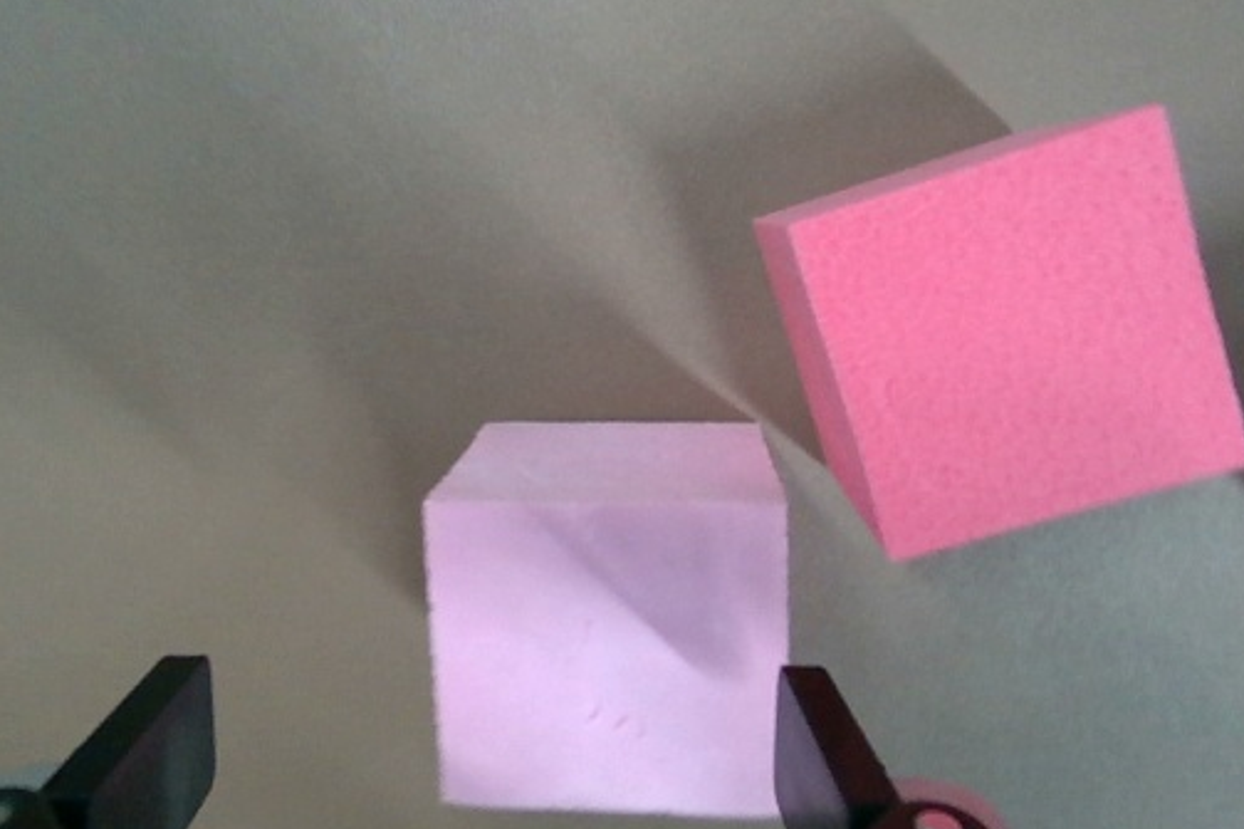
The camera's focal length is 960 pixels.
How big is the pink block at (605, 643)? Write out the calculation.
Physical size ≈ 7.7 cm
Edges: (605, 424), (605, 810)
Size in pixels = 810 − 424 = 386 px
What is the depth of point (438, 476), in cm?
22.9
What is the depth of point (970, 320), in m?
0.151
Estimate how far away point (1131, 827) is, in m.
0.225
